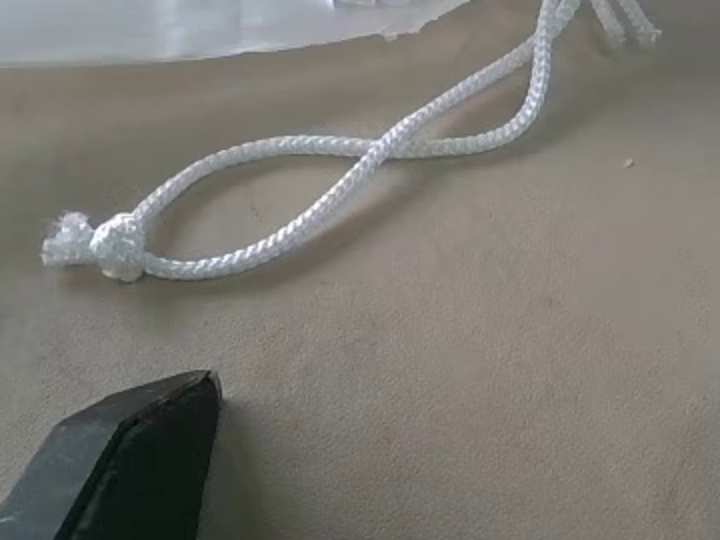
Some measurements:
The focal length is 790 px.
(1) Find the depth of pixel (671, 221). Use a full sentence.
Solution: Pixel (671, 221) has a depth from the camera of 127 millimetres.
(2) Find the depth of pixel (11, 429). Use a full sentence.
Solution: Pixel (11, 429) has a depth from the camera of 95 millimetres.
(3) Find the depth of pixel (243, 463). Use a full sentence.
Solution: Pixel (243, 463) has a depth from the camera of 97 millimetres.
